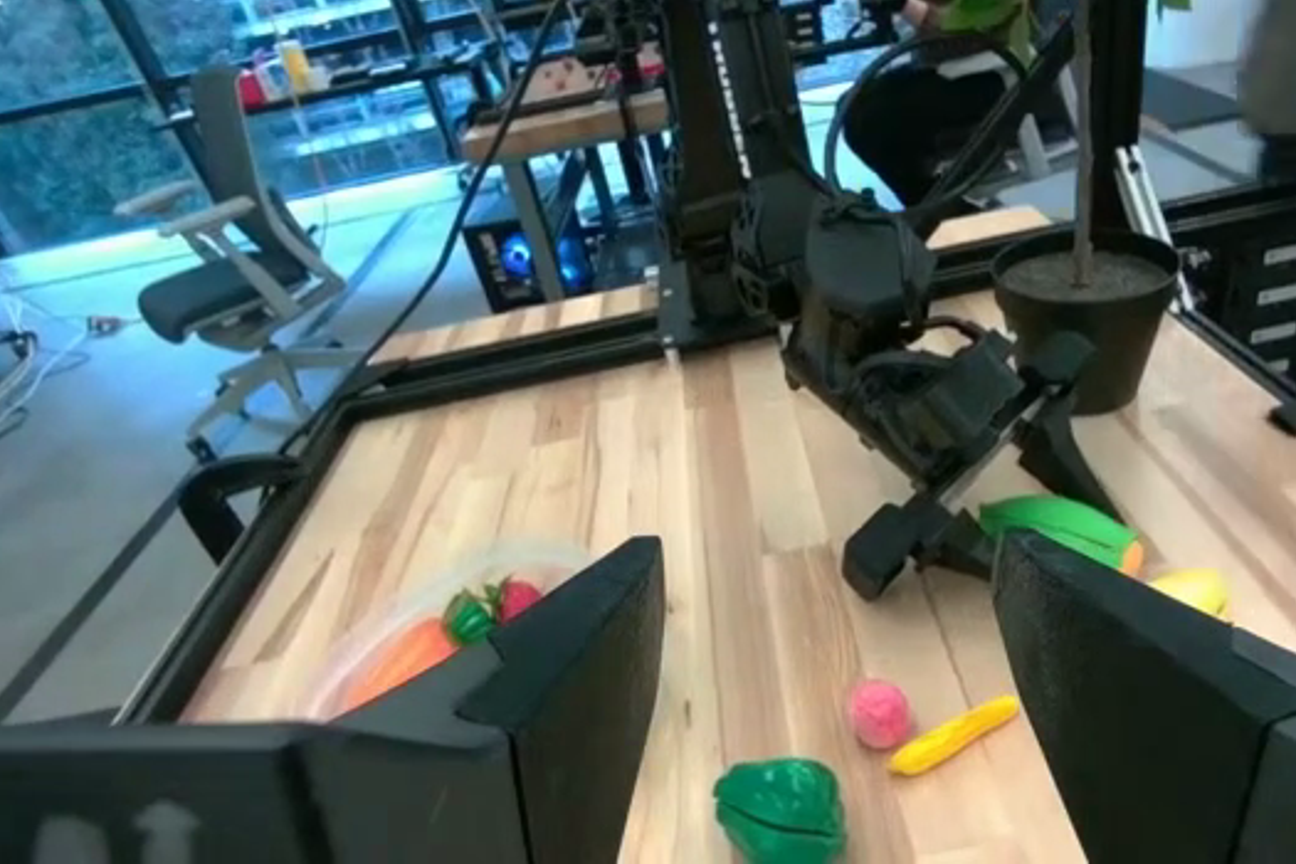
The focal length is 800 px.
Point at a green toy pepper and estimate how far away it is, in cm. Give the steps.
Location: (778, 803)
Edges: (717, 810), (843, 810)
Span in pixels = 843 - 717 = 126 px
Real span ≈ 5.3 cm
Depth = focal length × real span / span in pixels = 800 × 5.3 / 126 = 33.7 cm
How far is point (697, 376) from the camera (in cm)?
71.4
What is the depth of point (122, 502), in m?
2.414
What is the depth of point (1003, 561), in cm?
10.5
